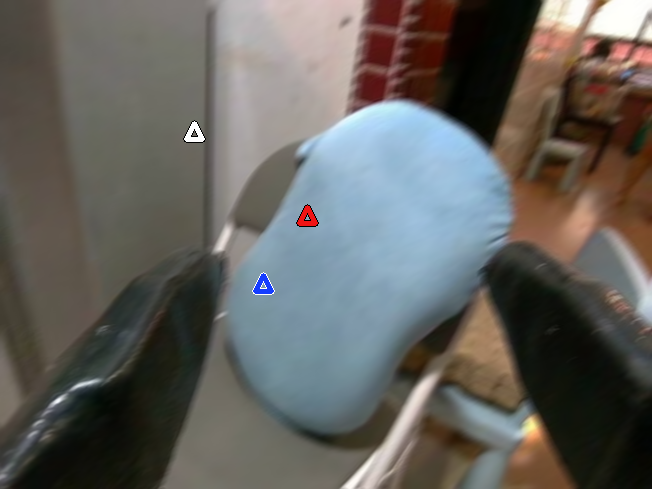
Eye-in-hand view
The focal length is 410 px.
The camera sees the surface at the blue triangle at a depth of 0.580 m.
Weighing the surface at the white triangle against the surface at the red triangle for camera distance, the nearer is the surface at the red triangle.
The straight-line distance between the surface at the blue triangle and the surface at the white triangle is 0.444 m.
